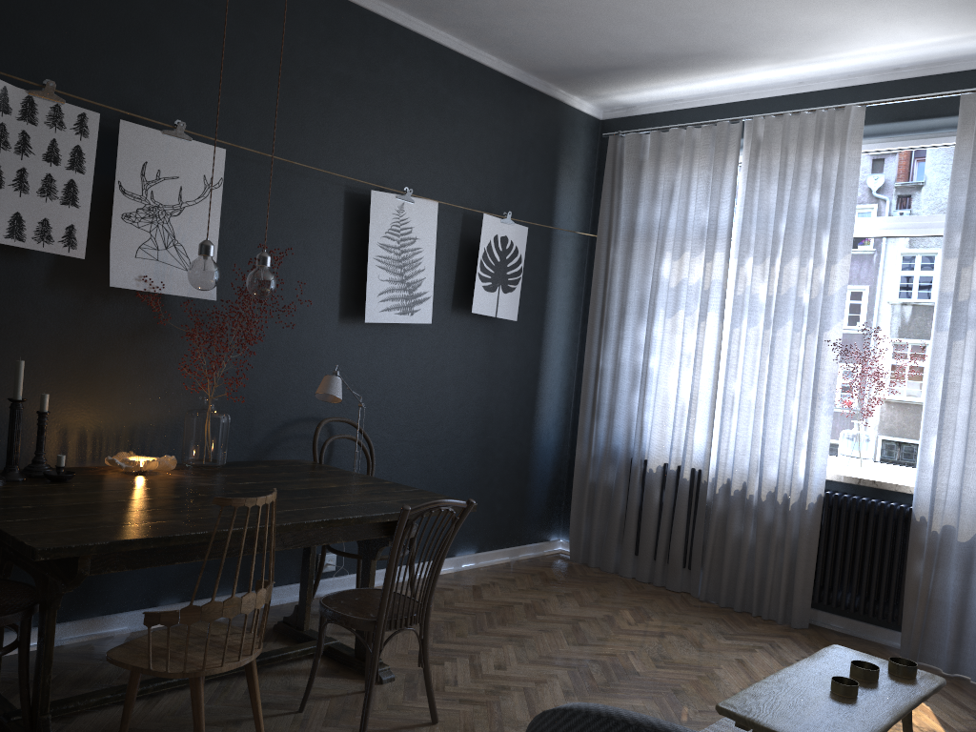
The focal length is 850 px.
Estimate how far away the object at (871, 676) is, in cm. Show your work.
Edge pixels: (830, 688), (917, 664)
Physical size ~ 23.5 cm
Size in pixels = sqrt((917 - 830)**2 + (688 - 664)**2) = 90 px
Distance from the camera = focal length * physical size / size in pixels = 850 * 23.5 / 90 = 221.9 cm
